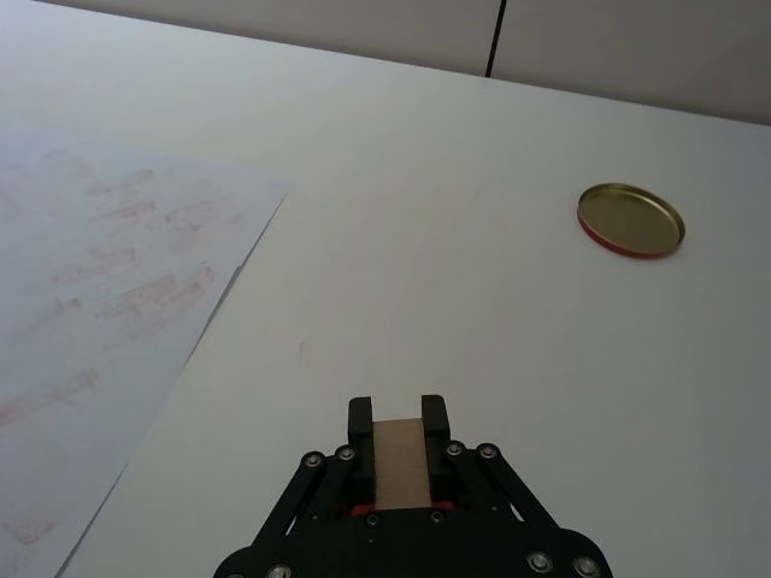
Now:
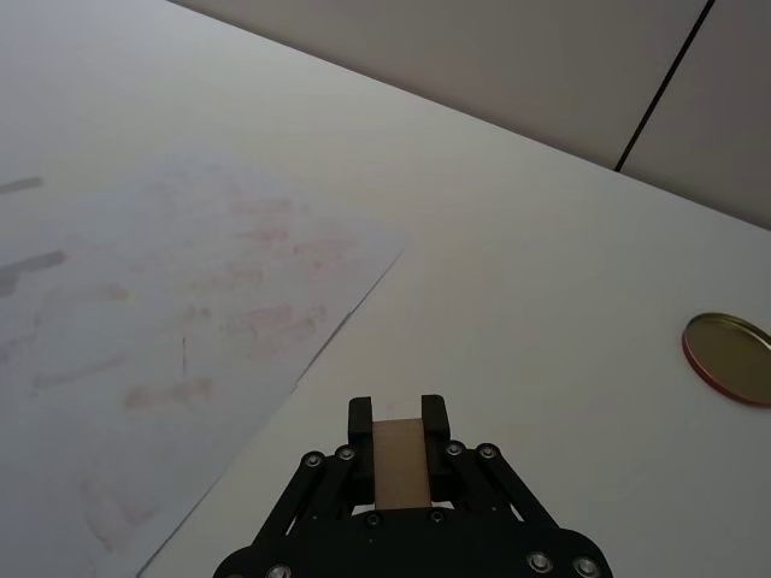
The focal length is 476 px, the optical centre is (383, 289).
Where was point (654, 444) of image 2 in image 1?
[568, 317]
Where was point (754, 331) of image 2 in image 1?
[637, 192]
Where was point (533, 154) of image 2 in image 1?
[402, 76]
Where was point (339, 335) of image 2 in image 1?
[232, 291]
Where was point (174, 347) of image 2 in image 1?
[44, 348]
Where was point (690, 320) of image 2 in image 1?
[580, 198]
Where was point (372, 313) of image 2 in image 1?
[264, 262]
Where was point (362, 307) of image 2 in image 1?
[251, 259]
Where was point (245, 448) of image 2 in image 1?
[148, 429]
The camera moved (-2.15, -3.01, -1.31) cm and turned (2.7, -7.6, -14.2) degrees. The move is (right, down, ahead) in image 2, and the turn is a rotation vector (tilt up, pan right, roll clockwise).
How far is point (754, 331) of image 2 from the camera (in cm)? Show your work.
In image 1: (637, 192)
Lens distortion: small
Without the rotation = (637, 192) rotated by (-2.7, 7.6, 14.2) degrees = (738, 286)
Disparity in y = 286 − 331 = -45 px
Pixels from centre = 286 − 289 = -3 px
Depth = (focal length × move down − pixels from centre × move ahead) ÷ disparity = (476 × (-3.01) − (-3) × (-1.31)) ÷ (-45) = (-1432.76 − 3.93) ÷ (-45) = -1436.69 ÷ (-45) = 31.9 cm
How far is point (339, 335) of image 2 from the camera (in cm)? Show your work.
In image 1: (232, 291)
Lens distortion: small
Without the rotation = (232, 291) rotated by (-2.7, 7.6, 14.2) degrees = (300, 285)
Disparity in y = 285 − 335 = -50 px
Pixels from centre = 285 − 289 = -4 px
Depth = (focal length × move down − pixels from centre × move ahead) ÷ disparity = (476 × (-3.01) − (-4) × (-1.31)) ÷ (-50) = (-1432.76 − 5.24) ÷ (-50) = -1438 ÷ (-50) = 28.8 cm
